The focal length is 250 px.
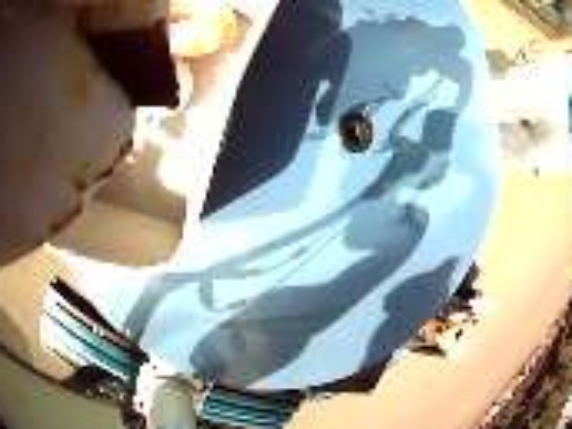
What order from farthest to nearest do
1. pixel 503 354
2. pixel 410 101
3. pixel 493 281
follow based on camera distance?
pixel 503 354, pixel 493 281, pixel 410 101

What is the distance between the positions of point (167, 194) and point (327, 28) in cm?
36.7

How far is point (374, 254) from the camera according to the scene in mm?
481

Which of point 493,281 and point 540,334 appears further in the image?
point 540,334

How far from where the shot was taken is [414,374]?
5.646ft

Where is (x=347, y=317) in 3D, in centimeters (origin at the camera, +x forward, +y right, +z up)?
(49.8, 11.2, -21.2)

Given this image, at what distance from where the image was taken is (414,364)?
5.521ft

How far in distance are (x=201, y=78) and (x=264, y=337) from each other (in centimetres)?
43.1

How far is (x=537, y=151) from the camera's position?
1.600ft

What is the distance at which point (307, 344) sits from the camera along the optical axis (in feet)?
1.595

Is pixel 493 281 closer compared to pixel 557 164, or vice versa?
pixel 557 164

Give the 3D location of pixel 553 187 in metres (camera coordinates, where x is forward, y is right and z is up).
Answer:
(1.969, 3.314, 0.135)

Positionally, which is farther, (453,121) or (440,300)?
(440,300)

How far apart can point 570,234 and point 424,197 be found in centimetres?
481.2

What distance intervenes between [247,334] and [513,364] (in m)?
4.627

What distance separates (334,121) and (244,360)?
462 mm

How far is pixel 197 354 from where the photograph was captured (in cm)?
43.1

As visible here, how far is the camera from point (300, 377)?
50.2 centimetres

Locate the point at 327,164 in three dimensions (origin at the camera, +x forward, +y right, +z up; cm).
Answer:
(41.5, 6.7, 8.2)

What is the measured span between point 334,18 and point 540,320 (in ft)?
16.650

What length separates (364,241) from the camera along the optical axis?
1.536ft

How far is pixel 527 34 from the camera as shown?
1.376 metres

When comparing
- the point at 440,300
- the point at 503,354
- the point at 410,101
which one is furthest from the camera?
the point at 503,354
